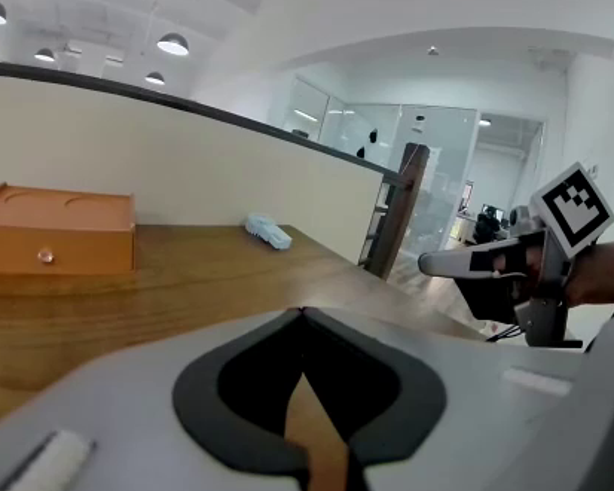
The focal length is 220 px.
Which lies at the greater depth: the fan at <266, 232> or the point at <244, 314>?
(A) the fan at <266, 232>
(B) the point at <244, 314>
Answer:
(A) the fan at <266, 232>
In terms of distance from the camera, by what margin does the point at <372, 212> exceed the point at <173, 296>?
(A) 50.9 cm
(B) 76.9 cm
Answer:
(B) 76.9 cm
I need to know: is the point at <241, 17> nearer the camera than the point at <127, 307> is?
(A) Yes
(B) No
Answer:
(B) No
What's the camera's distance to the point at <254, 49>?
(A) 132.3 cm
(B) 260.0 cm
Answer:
(B) 260.0 cm
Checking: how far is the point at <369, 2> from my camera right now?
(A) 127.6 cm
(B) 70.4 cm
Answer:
(A) 127.6 cm
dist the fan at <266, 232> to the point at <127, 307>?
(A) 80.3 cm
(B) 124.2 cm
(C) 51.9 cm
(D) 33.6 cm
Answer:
(D) 33.6 cm
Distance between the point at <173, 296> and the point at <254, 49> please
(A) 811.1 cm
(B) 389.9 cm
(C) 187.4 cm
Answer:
(B) 389.9 cm
